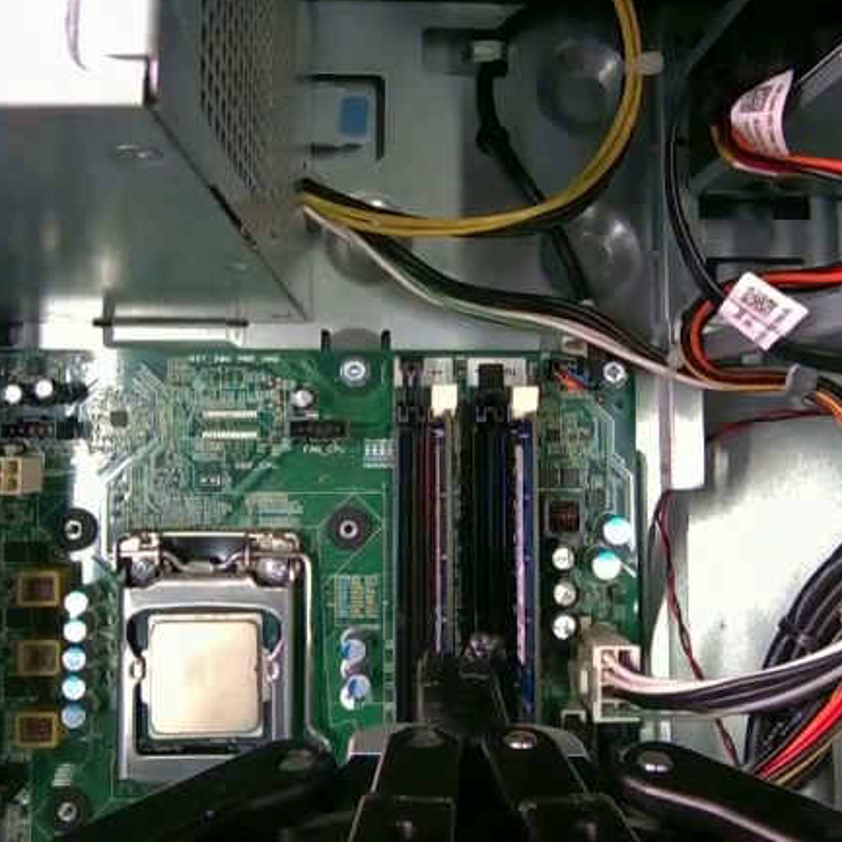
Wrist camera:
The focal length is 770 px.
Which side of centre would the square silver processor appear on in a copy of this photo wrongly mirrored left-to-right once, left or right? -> Right.
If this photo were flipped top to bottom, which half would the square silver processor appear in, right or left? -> Left.
